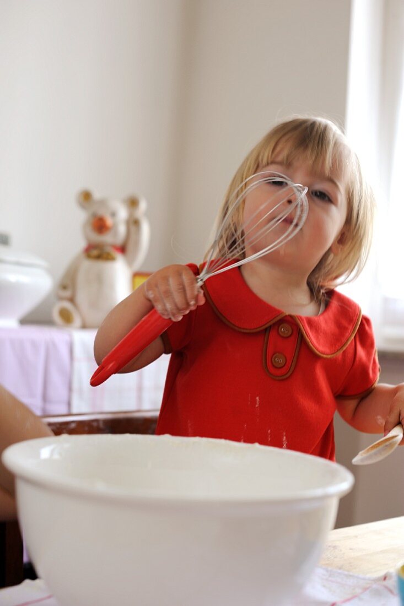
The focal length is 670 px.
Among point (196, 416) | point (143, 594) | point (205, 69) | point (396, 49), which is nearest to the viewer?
point (143, 594)

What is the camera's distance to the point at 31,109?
1.71 m

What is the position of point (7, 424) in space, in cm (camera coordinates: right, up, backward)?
(-16, -10, -53)

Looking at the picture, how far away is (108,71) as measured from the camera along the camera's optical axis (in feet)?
6.16

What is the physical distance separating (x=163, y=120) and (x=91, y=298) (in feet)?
2.54

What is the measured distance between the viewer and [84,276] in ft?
4.95

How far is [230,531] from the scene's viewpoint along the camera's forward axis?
247 mm

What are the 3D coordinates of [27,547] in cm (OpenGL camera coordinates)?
(-7, -11, -29)

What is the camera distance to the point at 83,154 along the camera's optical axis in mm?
1832

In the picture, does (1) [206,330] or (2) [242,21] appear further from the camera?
(2) [242,21]

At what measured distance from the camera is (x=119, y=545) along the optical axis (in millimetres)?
247

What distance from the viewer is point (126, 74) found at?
1.93 meters

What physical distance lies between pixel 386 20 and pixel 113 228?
856 mm

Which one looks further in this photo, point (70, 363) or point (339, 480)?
point (70, 363)

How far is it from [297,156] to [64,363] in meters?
0.72

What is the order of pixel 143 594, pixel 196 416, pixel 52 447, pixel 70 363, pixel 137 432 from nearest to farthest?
pixel 143 594
pixel 52 447
pixel 196 416
pixel 137 432
pixel 70 363

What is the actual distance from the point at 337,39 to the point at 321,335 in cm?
108

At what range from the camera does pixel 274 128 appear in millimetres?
837

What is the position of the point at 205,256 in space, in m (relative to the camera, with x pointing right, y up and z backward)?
(0.00, 0.06, -0.80)

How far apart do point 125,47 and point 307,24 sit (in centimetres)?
53

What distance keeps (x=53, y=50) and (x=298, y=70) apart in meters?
0.64

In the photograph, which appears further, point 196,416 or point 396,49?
point 396,49

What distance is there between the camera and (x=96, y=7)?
72.2 inches
